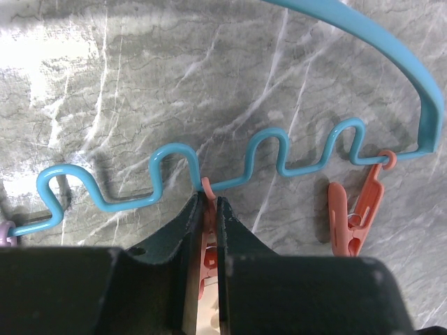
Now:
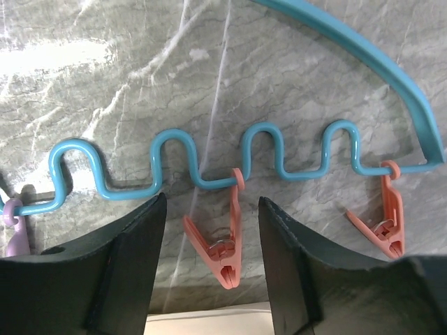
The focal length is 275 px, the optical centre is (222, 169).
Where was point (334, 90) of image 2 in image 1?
[377, 146]
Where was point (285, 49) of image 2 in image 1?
[344, 113]
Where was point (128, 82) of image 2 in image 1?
[213, 137]
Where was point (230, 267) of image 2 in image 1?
hidden
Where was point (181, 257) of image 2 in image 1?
hidden
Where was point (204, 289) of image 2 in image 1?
hidden
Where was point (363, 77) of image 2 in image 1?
[401, 136]
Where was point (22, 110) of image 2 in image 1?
[116, 159]
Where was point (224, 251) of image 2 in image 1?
hidden
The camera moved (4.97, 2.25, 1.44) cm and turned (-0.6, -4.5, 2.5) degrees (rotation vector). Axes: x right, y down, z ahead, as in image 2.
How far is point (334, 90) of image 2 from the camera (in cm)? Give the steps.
Same point in image 1: (377, 146)
Lens distortion: small
With the camera's turn undone = (377, 146) rotated by (0.6, 4.5, -2.5) degrees = (406, 134)
Parallax in x = 406 − 334 = 72 px
Pixels from centre = 406 − 222 = 184 px
Depth = (focal length × move right − pixels from centre × move ahead) / parallax = (275 × 4.97 − 184 × 1.44) / 72 = (1366.75 − 264.96) / 72 = 1101.79 / 72 = 15.3 cm
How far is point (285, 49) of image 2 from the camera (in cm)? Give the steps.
Same point in image 1: (344, 113)
Lens distortion: small
With the camera's turn undone = (344, 113) rotated by (0.6, 4.5, -2.5) degrees = (368, 102)
Parallax in x = 368 − 285 = 83 px
Pixels from centre = 368 − 222 = 146 px
Depth = (focal length × move right − pixels from centre × move ahead) / parallax = (275 × 4.97 − 146 × 1.44) / 83 = (1366.75 − 210.24) / 83 = 1156.51 / 83 = 13.9 cm
